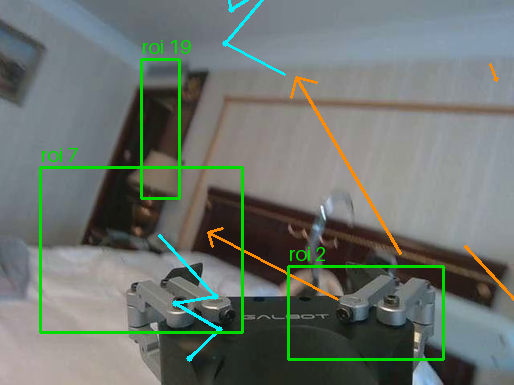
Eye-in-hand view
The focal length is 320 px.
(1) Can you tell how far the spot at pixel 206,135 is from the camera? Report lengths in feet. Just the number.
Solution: 9.1
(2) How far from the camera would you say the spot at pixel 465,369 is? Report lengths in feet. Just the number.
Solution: 4.7
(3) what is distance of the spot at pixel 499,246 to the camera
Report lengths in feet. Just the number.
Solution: 4.9
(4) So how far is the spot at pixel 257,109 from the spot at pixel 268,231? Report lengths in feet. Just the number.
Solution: 3.3
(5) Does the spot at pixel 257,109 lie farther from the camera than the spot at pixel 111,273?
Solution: Yep.
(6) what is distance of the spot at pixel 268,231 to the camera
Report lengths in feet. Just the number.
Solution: 7.1
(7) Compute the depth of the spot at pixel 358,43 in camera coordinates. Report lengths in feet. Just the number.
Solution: 7.1
